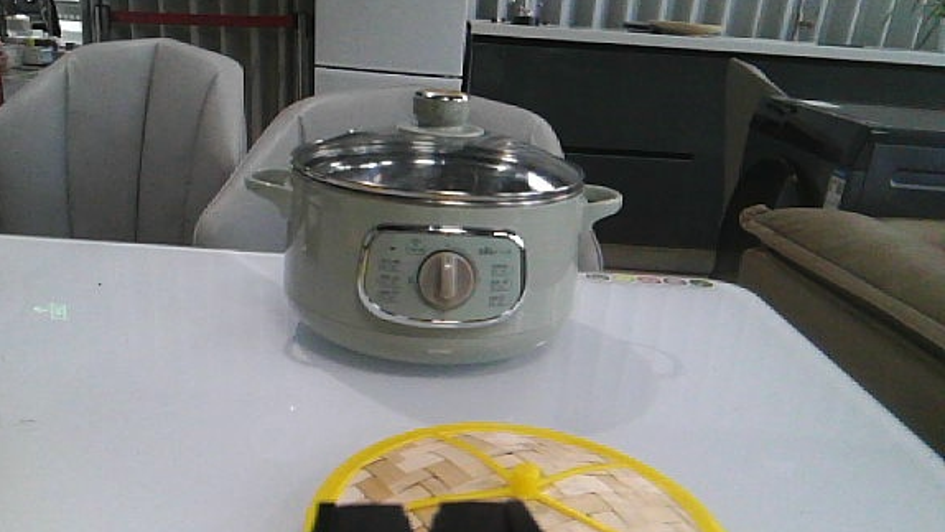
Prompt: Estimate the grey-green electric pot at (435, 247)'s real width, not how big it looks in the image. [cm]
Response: About 23.5 cm.

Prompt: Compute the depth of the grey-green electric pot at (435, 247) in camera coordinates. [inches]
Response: I'd say 22.2 in.

